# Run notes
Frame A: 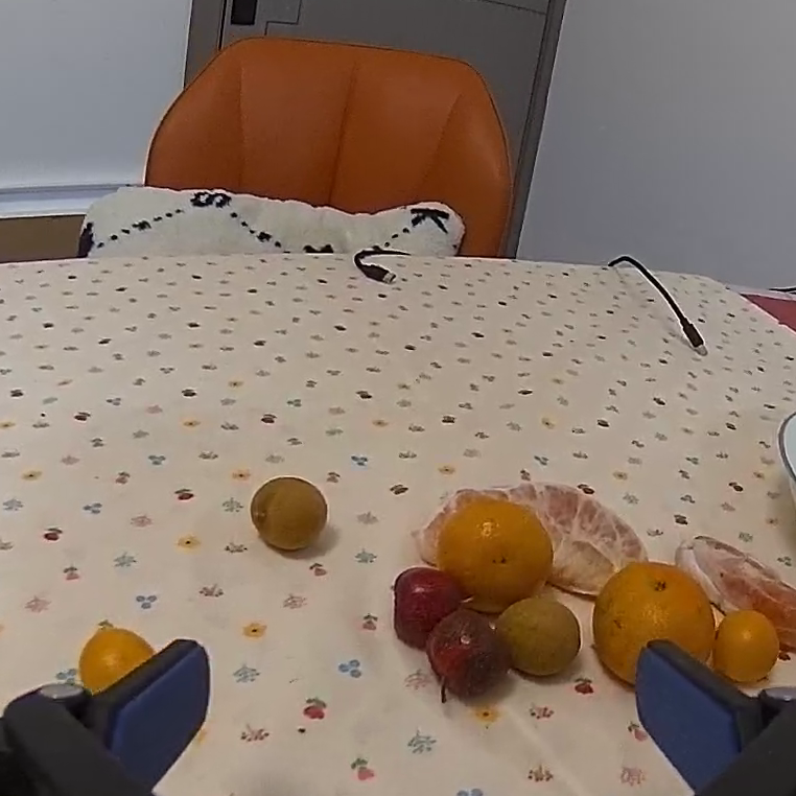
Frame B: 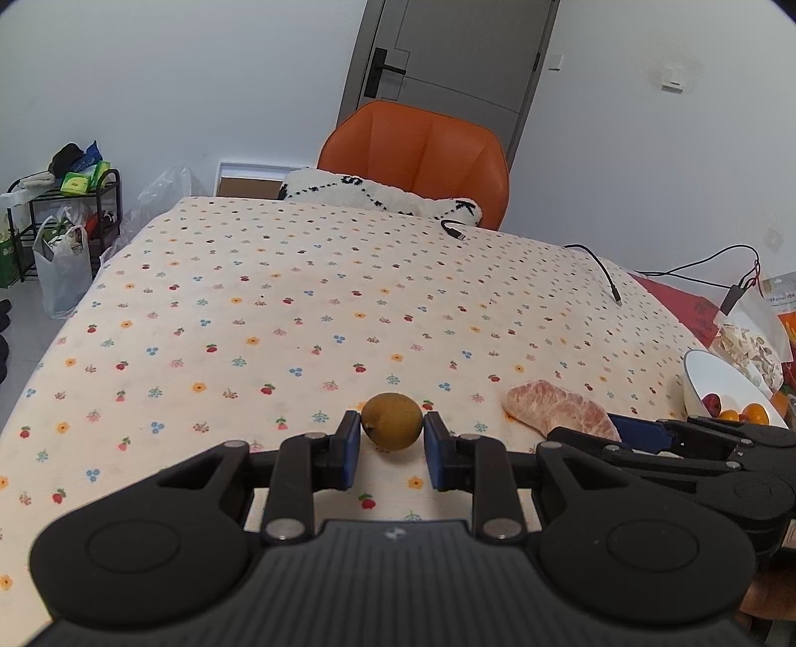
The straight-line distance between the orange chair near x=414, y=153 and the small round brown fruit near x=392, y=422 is 896 mm.
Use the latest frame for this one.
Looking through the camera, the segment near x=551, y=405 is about 208 mm away.
